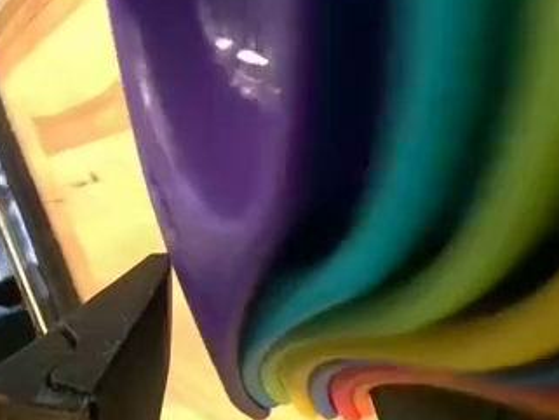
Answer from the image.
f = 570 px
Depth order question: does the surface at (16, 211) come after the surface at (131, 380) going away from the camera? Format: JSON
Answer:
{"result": true}
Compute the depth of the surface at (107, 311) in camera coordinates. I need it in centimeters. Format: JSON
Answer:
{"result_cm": 7.7}
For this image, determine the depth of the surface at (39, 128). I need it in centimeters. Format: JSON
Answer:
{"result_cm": 33.0}
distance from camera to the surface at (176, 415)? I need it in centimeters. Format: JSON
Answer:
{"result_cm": 33.9}
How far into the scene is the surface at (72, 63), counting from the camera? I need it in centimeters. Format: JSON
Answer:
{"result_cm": 25.9}
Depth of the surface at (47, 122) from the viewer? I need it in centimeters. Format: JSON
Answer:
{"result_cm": 31.5}
